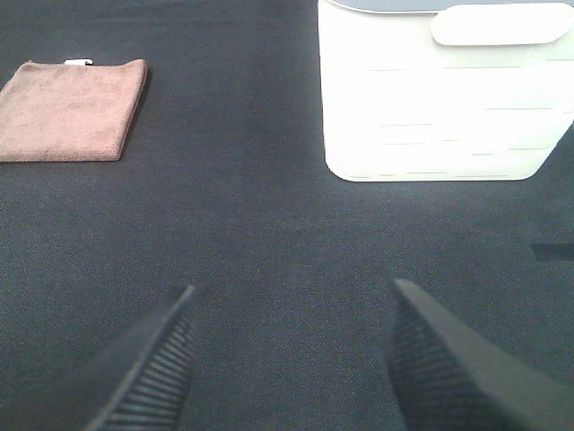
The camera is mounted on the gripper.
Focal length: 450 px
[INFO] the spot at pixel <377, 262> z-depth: 16.2 inches
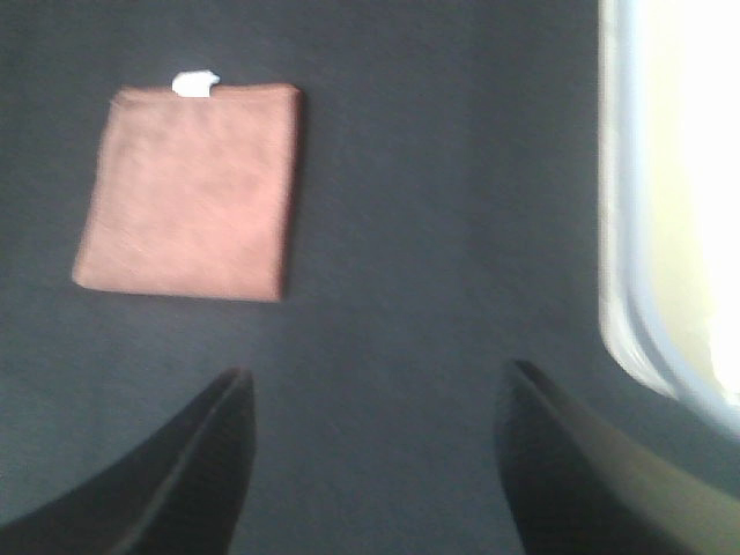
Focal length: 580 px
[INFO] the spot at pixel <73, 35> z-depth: 21.3 inches
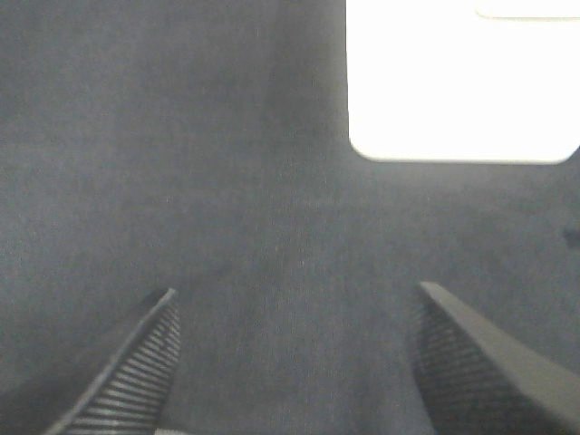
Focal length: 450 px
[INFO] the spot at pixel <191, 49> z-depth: 22.4 inches
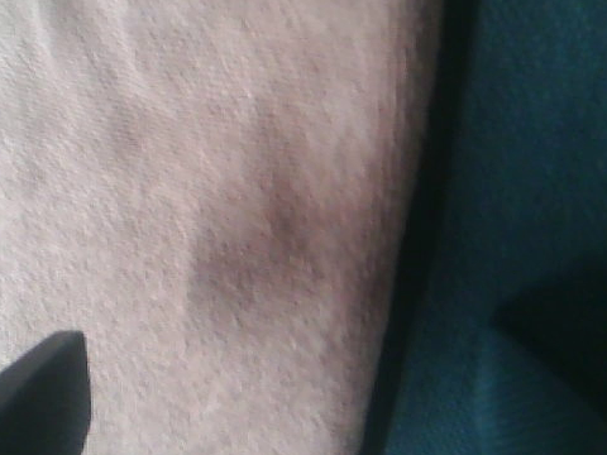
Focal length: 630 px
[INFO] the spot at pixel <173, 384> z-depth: 6.7 inches
